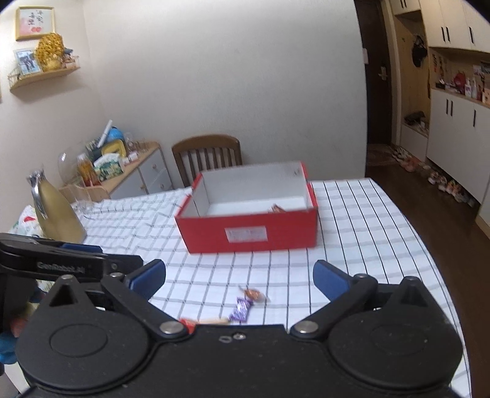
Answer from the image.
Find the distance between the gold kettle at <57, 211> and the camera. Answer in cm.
Somewhere near 52.8 cm.

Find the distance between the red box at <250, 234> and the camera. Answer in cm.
Somewhere near 44.1 cm.

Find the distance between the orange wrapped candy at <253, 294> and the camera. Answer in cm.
Somewhere near 36.7 cm.

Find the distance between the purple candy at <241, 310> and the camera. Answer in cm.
Somewhere near 35.4 cm.

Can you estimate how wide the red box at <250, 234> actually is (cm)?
It's about 28.1 cm across.

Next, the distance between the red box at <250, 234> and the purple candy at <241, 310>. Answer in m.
Approximately 0.148 m.

